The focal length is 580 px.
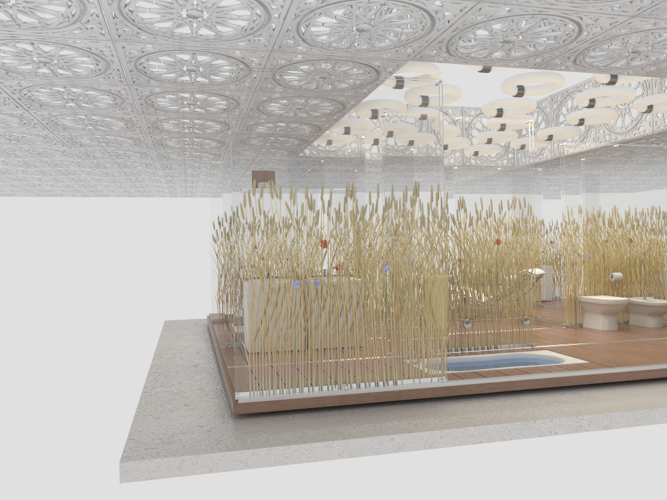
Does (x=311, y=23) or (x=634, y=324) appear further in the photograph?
(x=634, y=324)

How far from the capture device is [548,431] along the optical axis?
175 inches

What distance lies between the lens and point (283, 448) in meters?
3.93

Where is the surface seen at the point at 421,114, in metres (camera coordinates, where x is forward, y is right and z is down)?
(4.90, 0.75, -1.15)

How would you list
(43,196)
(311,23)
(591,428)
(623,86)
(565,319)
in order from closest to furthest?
1. (311,23)
2. (591,428)
3. (623,86)
4. (565,319)
5. (43,196)

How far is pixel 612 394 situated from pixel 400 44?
3.55 metres

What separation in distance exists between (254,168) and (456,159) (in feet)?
8.81

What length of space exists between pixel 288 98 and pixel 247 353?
206cm

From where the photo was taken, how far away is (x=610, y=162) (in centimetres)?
830

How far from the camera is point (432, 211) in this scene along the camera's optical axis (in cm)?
493

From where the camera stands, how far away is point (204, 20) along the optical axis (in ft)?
13.4

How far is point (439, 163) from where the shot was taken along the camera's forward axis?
494 cm

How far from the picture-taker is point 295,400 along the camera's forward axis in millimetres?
4654

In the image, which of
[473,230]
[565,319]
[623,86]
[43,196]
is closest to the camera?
[473,230]

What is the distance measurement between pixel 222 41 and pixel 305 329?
2.35 meters

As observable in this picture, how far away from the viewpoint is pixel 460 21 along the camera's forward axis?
4.15 m

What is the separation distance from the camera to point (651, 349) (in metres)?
6.37

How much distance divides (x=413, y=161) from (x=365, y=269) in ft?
3.31

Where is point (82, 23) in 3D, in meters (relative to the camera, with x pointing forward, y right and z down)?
(4.08, -1.77, -1.60)

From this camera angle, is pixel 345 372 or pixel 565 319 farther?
pixel 565 319

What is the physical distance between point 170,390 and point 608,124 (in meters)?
8.03

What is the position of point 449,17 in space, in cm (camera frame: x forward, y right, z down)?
(409, 82, -165)

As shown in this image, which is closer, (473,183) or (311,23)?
(311,23)
